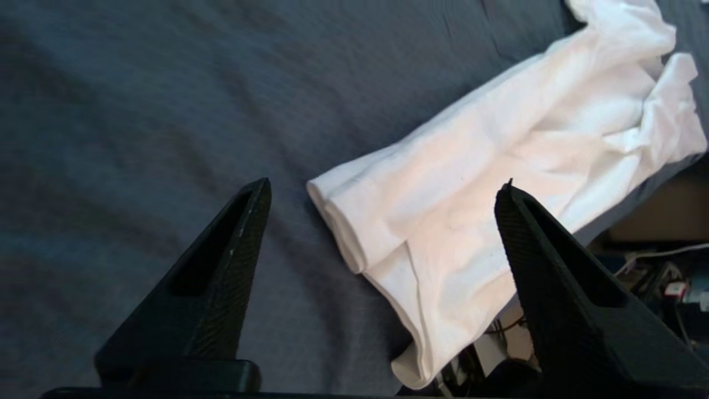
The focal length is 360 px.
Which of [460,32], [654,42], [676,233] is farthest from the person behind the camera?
[676,233]

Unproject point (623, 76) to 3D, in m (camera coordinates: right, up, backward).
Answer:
(0.333, 0.159, -0.442)

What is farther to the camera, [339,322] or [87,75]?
[339,322]

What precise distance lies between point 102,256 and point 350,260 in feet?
0.39

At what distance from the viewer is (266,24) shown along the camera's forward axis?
8.19 inches

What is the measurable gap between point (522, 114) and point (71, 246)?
31.8 cm

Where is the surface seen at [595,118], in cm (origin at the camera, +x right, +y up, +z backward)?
(27.7, 9.9, -41.1)

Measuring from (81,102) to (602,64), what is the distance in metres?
0.48

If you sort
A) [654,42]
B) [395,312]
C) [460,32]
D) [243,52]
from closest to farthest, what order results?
[243,52] → [395,312] → [460,32] → [654,42]

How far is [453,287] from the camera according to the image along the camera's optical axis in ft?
0.82

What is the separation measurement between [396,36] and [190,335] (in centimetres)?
25.9

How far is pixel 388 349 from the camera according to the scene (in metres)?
0.24

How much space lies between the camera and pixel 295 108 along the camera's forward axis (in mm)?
210

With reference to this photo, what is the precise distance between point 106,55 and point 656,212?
4.934 feet

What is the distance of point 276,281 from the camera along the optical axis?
19.4 cm

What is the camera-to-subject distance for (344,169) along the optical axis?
8.07 inches

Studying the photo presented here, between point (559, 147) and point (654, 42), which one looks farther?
point (654, 42)

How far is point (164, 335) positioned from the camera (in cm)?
6.8

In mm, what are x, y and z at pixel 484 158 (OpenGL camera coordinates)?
(99, 35, -274)

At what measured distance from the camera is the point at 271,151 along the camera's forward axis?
198mm

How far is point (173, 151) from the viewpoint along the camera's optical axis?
0.17 m

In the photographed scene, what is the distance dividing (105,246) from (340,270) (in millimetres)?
115

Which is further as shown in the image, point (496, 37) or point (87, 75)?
point (496, 37)
